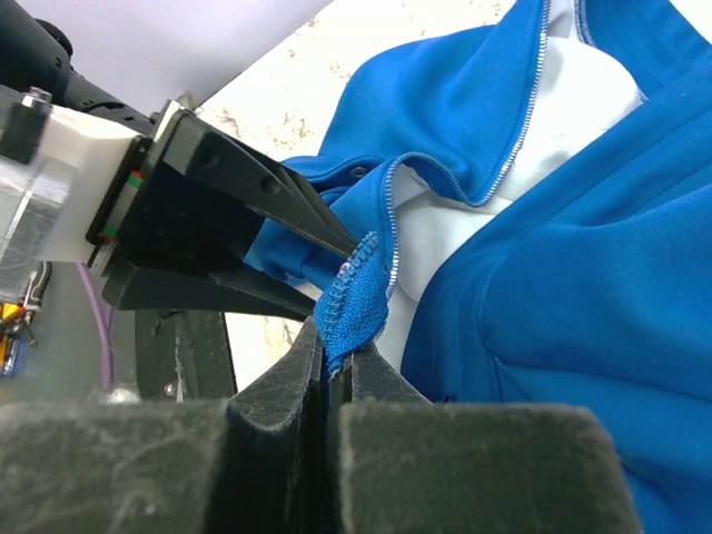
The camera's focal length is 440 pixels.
depth of point x=295, y=409 - 7 cm
point x=268, y=375 distance from lens - 9 cm
point x=268, y=375 ↔ point x=611, y=338 distance - 15 cm
point x=317, y=389 compared to point x=683, y=214, nearer - point x=317, y=389
camera proximity point x=231, y=35 vs point x=638, y=319 - point x=638, y=319
distance from camera to point x=611, y=338 - 18 cm
Euclidean point x=683, y=214–point x=638, y=319 - 4 cm
